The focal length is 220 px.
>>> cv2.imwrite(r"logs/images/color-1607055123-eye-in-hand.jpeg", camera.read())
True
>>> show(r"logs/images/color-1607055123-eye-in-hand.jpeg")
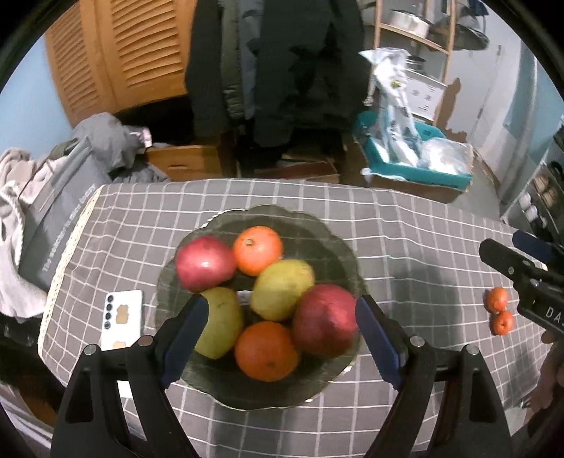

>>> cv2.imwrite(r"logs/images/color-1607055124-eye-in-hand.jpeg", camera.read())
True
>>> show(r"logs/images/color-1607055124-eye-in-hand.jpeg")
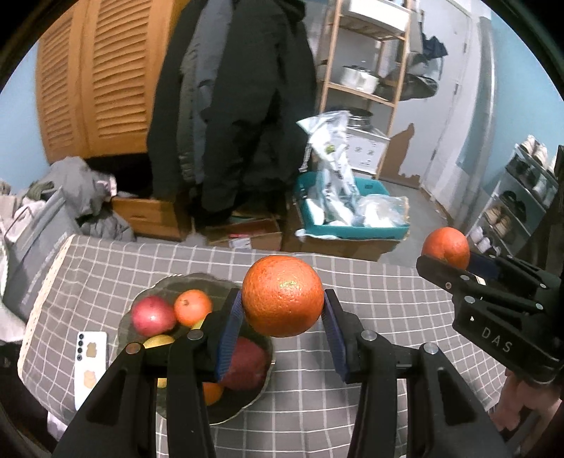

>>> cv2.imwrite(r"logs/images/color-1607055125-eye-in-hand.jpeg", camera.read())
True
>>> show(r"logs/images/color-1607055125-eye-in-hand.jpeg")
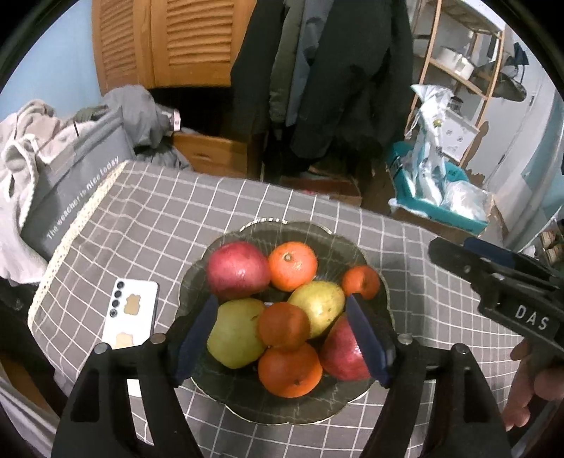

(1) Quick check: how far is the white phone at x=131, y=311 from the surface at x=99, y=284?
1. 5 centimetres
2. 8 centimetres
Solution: 2. 8 centimetres
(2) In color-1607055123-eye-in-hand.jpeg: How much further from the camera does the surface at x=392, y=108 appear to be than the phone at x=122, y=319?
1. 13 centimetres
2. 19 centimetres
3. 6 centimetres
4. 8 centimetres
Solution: 2. 19 centimetres
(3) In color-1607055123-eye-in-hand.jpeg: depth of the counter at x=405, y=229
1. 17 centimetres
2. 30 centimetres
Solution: 2. 30 centimetres
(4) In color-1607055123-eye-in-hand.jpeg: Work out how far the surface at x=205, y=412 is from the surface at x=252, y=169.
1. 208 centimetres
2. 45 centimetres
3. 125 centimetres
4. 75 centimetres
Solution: 4. 75 centimetres
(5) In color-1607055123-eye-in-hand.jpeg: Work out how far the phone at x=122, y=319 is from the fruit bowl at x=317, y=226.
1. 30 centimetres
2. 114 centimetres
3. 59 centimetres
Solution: 1. 30 centimetres
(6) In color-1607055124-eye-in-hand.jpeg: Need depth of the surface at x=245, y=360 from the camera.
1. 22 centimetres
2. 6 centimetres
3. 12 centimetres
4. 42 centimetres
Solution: 1. 22 centimetres
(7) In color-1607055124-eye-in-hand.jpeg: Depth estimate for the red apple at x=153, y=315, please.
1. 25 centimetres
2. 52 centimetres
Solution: 1. 25 centimetres
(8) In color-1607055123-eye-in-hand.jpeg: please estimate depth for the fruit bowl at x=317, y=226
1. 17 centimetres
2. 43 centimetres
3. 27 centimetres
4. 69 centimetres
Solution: 3. 27 centimetres
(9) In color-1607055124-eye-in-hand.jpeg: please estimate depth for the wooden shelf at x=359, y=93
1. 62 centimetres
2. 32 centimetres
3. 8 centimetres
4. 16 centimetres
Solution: 1. 62 centimetres
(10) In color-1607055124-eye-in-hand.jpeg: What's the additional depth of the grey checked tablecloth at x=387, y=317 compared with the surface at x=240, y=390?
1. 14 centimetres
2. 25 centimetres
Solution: 1. 14 centimetres
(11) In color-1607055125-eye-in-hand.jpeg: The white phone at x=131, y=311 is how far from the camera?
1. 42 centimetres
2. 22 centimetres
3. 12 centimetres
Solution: 2. 22 centimetres
